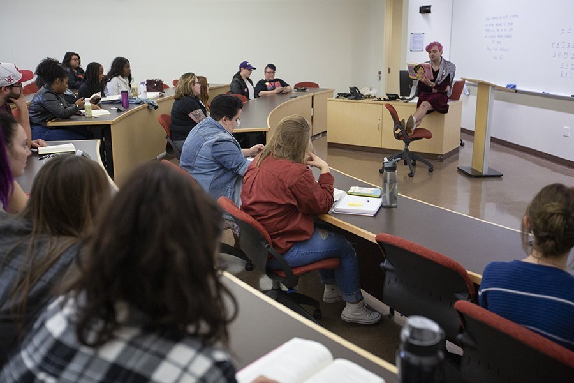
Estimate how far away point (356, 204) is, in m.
2.988
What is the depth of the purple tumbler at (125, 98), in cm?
639.5
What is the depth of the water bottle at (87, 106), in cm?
557.0
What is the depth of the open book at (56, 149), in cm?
402.0
